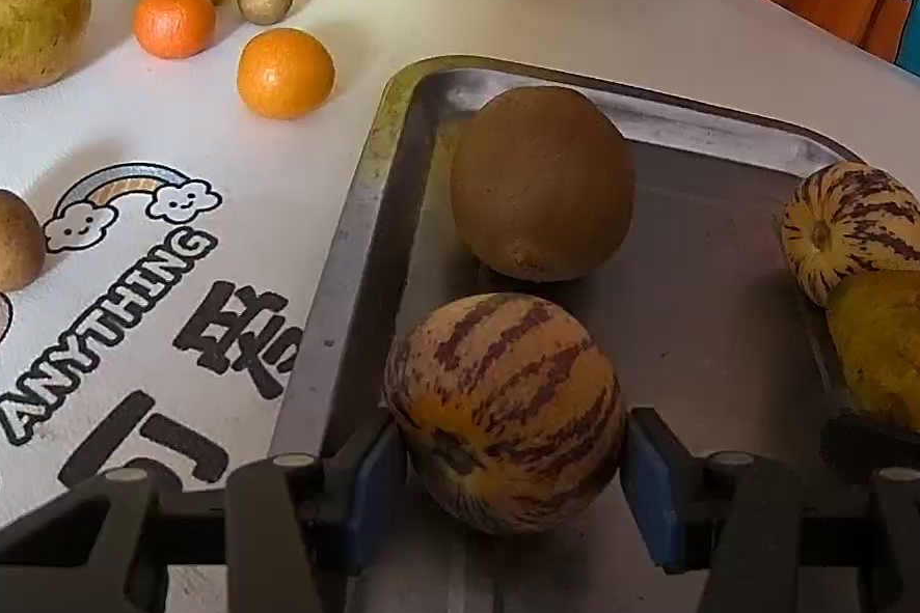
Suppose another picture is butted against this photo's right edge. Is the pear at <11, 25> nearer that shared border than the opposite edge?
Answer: no
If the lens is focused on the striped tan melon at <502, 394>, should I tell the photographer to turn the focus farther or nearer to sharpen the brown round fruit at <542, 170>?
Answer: farther
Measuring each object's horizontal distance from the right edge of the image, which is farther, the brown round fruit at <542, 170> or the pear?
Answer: the pear
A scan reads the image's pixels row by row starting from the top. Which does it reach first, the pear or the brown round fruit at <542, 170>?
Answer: the pear
